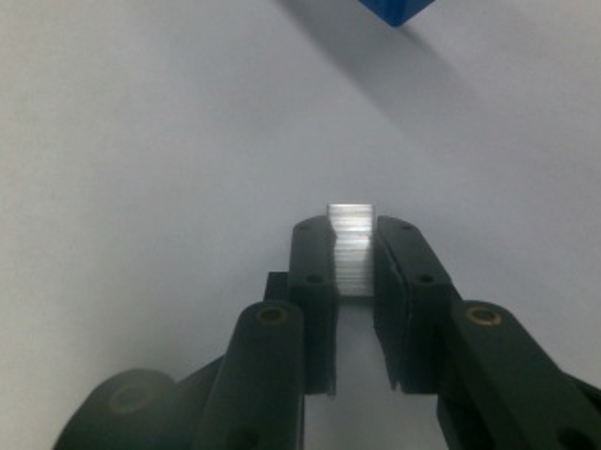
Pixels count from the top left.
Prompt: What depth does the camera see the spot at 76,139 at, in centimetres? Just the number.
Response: 12.7

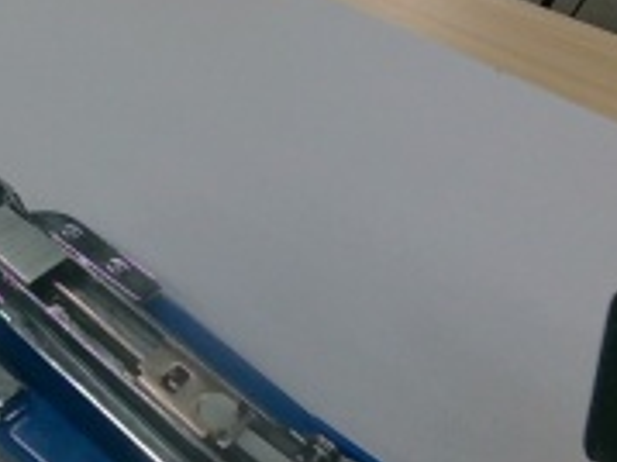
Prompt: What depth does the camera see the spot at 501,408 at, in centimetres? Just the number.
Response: 19.3

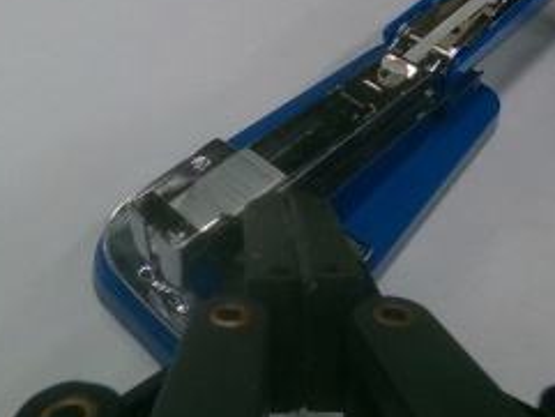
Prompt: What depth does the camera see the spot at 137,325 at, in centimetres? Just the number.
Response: 11.3

